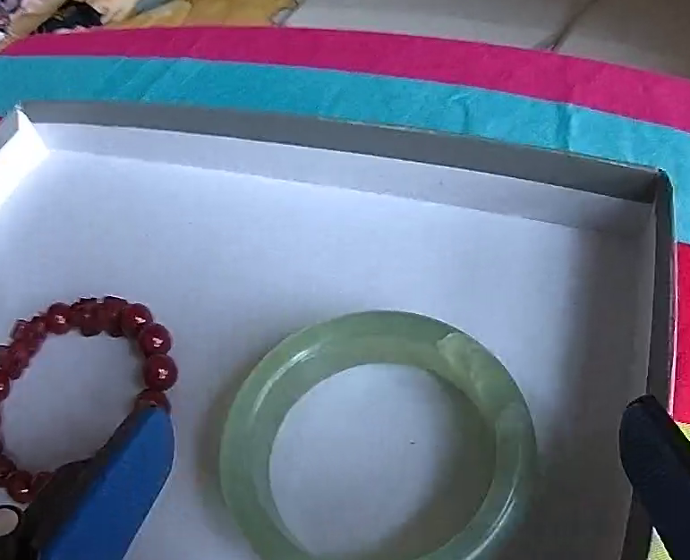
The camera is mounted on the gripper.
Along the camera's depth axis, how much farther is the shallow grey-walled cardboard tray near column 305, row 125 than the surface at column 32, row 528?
116 mm
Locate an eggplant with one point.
I don't see an eggplant.
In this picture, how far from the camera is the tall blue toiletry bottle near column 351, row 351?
No tall blue toiletry bottle in view, so I can't say.
